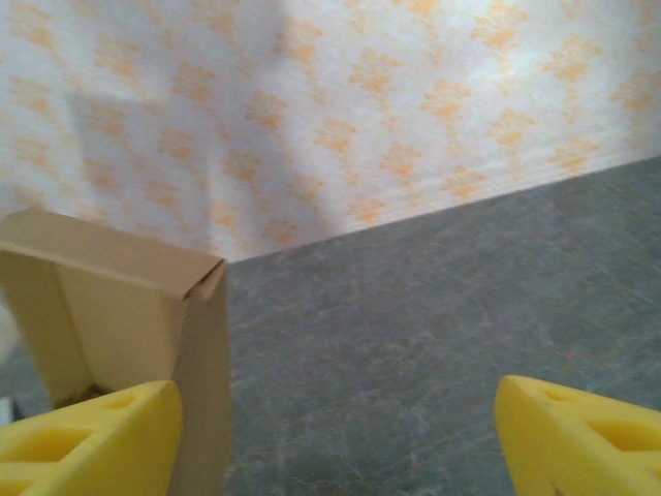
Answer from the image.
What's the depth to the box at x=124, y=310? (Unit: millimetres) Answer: 291mm
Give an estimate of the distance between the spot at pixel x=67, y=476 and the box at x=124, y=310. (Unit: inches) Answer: 10.3in
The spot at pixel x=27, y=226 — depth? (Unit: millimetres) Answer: 245mm
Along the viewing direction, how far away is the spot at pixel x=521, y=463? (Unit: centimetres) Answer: 8.3cm
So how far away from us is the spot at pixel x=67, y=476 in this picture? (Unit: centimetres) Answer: 5.7cm
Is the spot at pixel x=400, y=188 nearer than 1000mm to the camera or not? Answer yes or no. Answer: yes
